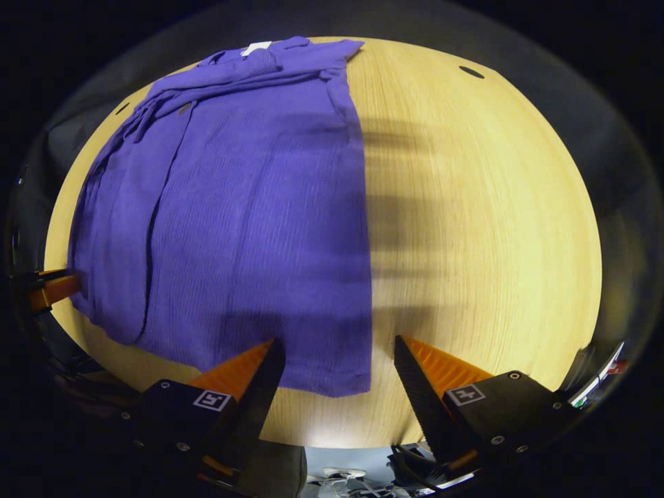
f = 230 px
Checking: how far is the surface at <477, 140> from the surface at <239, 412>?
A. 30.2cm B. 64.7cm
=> A
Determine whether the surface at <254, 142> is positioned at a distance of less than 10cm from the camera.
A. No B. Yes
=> A
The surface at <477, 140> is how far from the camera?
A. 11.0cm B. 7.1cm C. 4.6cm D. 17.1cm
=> D
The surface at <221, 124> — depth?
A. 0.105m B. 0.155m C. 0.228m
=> B
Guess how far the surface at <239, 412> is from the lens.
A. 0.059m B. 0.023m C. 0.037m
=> A
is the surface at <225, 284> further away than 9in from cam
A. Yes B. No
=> B
